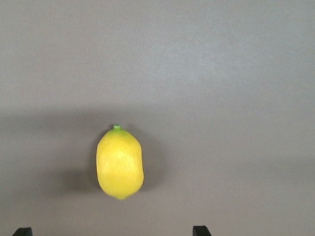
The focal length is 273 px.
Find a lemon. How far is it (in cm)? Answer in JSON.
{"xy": [119, 164], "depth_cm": 30.5}
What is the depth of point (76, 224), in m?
0.389
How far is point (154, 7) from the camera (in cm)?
34.3
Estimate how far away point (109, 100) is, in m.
0.362
